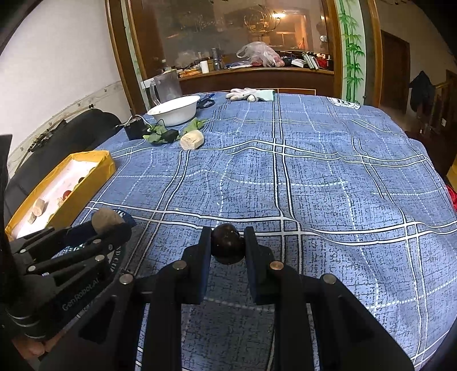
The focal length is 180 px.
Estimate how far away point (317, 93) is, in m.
0.73
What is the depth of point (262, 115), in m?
0.40
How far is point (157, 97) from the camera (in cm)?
52.5
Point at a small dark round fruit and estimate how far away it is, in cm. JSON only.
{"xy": [227, 244], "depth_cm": 10.5}
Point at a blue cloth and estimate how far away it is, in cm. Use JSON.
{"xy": [332, 187], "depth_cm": 19.2}
